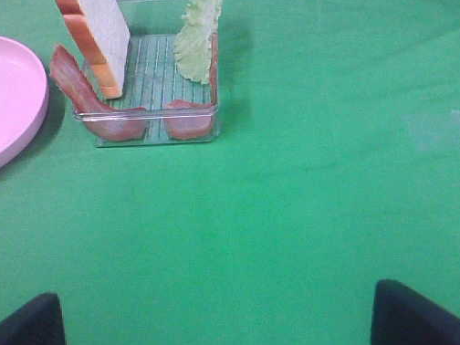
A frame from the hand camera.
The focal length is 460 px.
how much do i slide the jaws over and up or down so they're lined up on the bread
A rough figure will do.
10 cm left, then 7 cm up
How far to the side of the end effector does the bacon strip @ (69, 78) lie? A rough figure will do.
12 cm left
Robot, how far forward along the approach axis is the bread from your fingertips? A rough figure will do.
approx. 35 cm
How far ahead of the fingertips, along the approach axis, is the bacon strip @ (69, 78)? A rough figure will do.
approx. 31 cm
